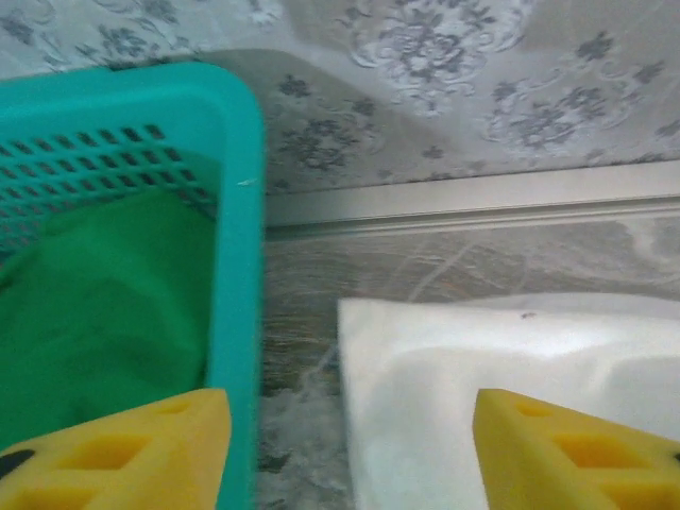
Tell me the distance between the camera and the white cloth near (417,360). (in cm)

21.0 centimetres, roughly.

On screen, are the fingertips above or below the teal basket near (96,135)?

The fingertips appear below the teal basket near (96,135) in the image.

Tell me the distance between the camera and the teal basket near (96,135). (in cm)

16.9 centimetres, roughly.

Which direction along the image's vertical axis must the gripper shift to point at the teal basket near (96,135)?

I'd say up.

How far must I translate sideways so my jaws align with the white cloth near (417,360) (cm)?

For the white cloth near (417,360): 3.4 centimetres right.

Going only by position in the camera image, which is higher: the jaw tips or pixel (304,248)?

In the camera image, pixel (304,248) appears higher than the jaw tips.

